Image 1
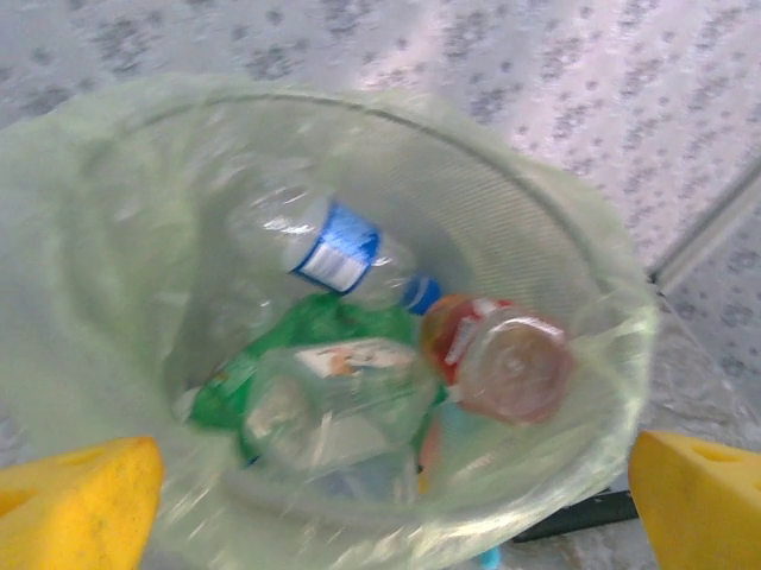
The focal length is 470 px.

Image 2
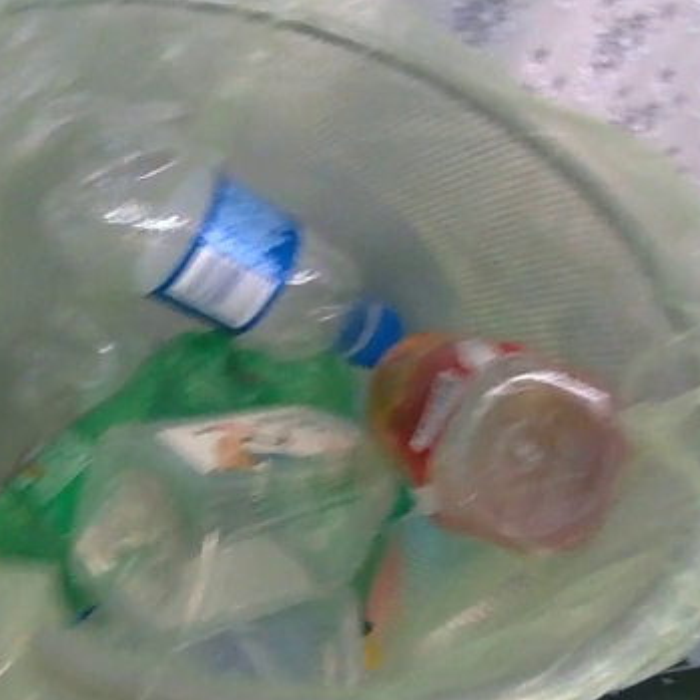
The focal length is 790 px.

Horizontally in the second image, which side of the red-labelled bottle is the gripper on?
Left
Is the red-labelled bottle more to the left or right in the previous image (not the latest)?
Right
